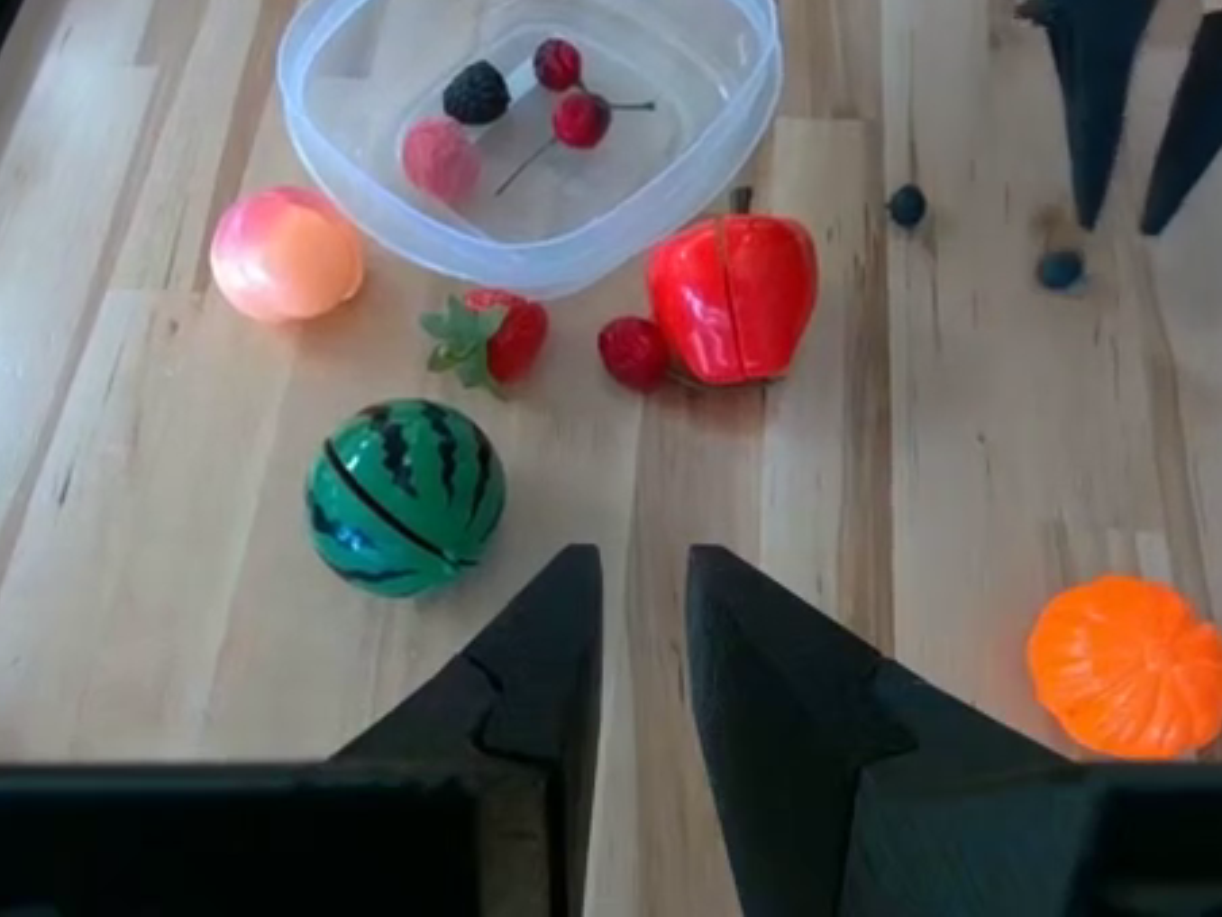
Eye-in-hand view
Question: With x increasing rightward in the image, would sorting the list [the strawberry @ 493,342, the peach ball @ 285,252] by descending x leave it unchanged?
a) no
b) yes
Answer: b

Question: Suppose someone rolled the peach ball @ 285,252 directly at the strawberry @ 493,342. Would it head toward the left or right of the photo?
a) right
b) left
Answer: a

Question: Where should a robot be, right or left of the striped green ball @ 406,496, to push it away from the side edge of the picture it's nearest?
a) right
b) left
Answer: b

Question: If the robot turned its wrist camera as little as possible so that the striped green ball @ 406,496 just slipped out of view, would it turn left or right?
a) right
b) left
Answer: a

